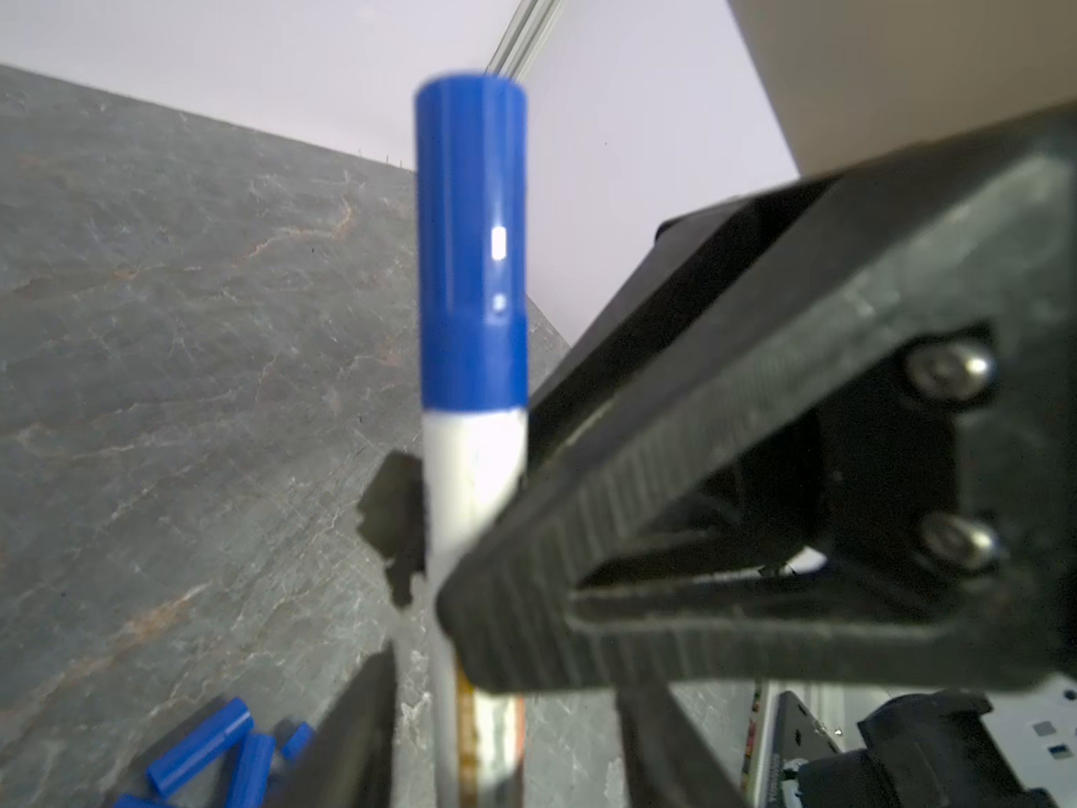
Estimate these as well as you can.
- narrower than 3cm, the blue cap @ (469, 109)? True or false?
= true
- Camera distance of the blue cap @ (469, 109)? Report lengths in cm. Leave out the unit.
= 5.7
